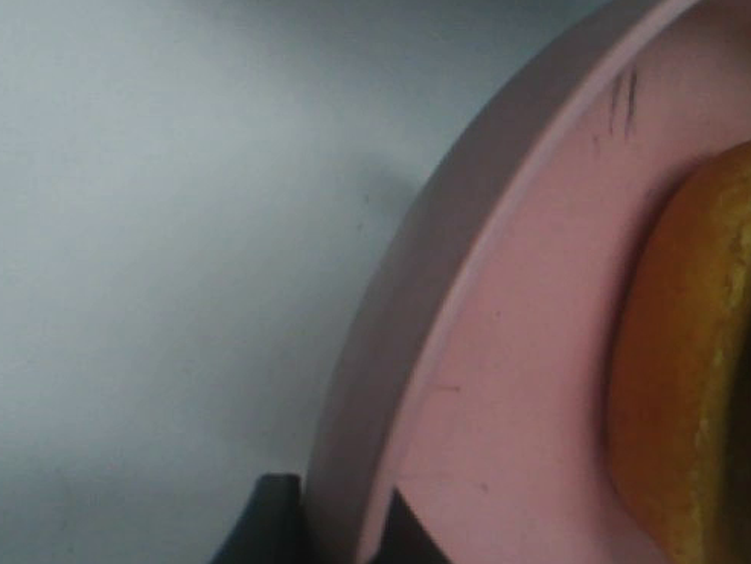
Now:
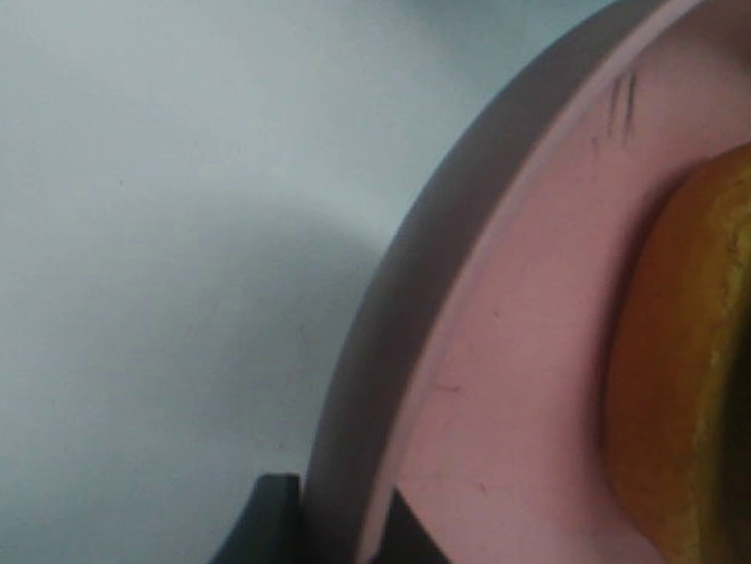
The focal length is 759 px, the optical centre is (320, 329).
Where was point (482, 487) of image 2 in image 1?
moved
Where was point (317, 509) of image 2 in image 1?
on the gripper
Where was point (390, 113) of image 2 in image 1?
[238, 198]
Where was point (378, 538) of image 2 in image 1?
on the gripper
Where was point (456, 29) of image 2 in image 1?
[352, 94]
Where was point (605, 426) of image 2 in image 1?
moved
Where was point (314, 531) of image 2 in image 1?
on the gripper
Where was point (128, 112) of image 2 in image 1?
out of view
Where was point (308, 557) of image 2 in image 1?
on the gripper
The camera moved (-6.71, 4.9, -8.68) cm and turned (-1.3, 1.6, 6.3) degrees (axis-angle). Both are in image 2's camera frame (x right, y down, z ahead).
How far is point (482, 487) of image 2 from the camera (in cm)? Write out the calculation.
Match in image 1: it moved, so can't triangulate
Depth by eye: about 14.5 cm
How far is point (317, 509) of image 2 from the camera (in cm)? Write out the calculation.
Match in image 1: it moves with the camera, so can't triangulate
Depth by eye: about 9.9 cm
